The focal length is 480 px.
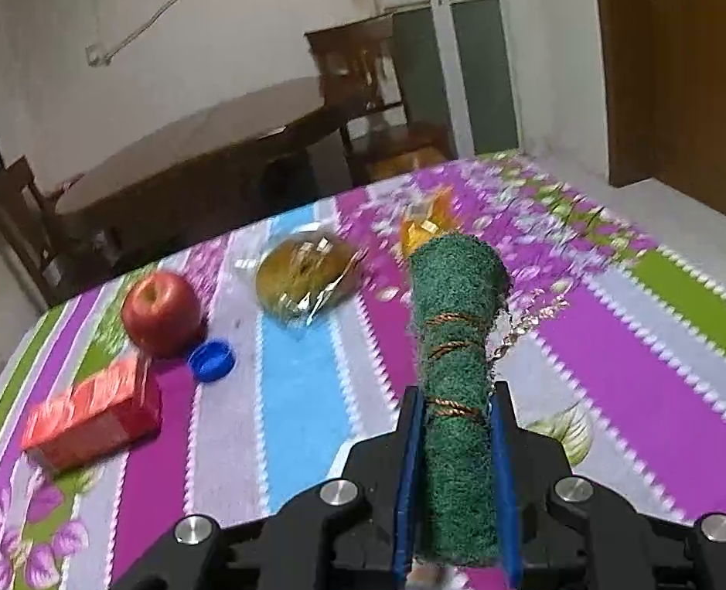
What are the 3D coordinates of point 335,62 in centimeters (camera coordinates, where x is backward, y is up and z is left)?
(-201.6, 106.4, 16.3)

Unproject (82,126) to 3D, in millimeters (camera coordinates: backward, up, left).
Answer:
(-1997, 815, 1464)

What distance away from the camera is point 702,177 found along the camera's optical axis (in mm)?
1605

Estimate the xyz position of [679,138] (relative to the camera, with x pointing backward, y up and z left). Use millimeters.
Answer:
(-1664, 704, -1355)

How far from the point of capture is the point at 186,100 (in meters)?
2.05

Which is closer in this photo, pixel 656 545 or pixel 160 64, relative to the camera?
pixel 656 545

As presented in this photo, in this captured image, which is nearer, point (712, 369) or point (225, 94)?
point (712, 369)

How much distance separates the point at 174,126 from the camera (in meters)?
1.86

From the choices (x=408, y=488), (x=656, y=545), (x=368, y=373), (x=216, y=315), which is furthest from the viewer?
(x=216, y=315)

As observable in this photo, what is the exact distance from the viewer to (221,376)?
14.51 inches

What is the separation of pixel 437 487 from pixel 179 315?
349mm

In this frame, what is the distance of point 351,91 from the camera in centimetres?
135.2

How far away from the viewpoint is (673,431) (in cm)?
20.6

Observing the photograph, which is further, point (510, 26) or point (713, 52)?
point (510, 26)

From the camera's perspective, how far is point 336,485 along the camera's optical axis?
8.2 cm

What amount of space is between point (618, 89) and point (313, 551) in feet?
7.25

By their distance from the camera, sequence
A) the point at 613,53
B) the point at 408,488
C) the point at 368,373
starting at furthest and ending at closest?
1. the point at 613,53
2. the point at 368,373
3. the point at 408,488

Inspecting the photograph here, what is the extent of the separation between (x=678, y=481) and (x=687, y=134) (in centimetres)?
202.4

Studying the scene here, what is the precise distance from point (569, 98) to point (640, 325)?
2.27 metres

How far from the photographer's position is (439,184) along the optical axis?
578 mm

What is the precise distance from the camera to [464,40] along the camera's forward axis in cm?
219.8

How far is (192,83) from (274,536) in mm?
2358

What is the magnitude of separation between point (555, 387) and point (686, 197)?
2031 mm
